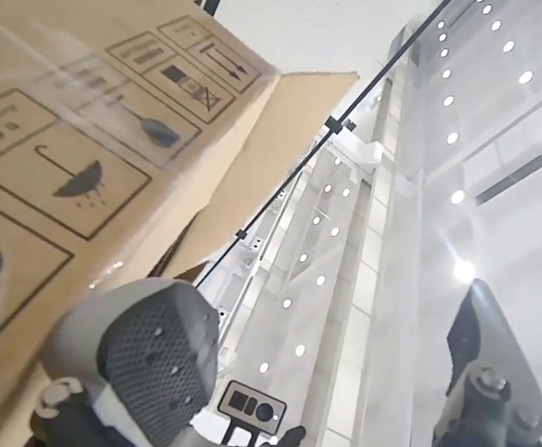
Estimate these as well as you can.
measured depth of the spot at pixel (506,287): 143.8 in
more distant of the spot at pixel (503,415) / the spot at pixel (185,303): the spot at pixel (185,303)
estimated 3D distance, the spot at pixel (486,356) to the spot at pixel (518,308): 169.4 in
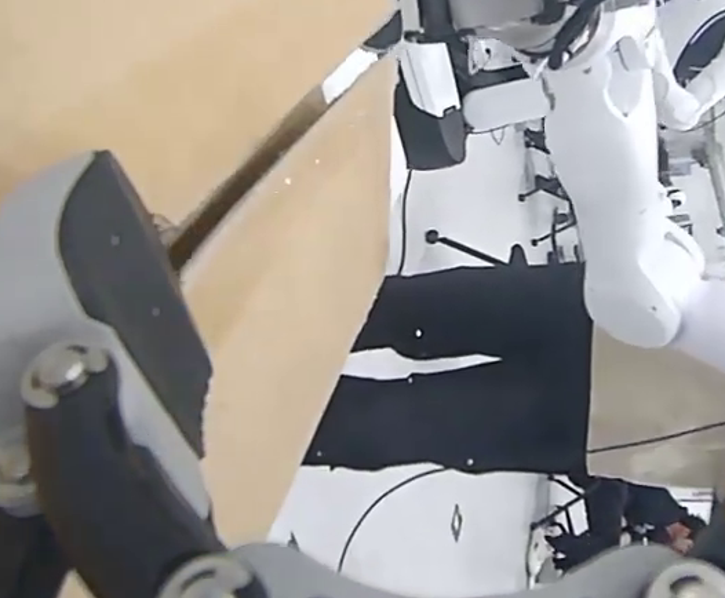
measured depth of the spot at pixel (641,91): 18.2 in
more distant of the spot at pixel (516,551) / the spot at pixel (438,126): the spot at pixel (516,551)
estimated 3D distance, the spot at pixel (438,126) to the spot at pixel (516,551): 104.1 in
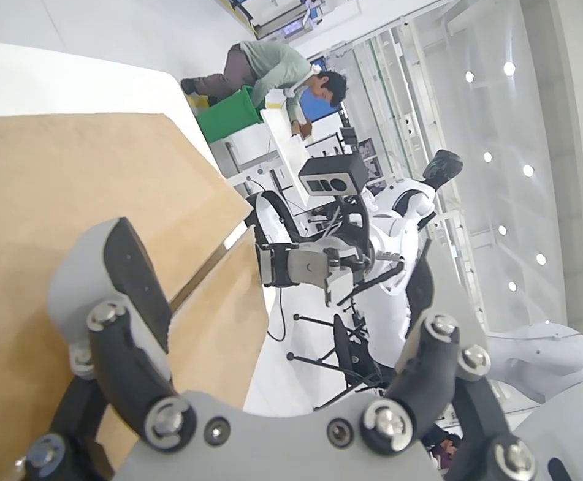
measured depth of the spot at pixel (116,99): 16.5 in
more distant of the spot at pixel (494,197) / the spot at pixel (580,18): the spot at pixel (494,197)
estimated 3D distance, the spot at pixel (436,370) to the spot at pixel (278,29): 239.7 in
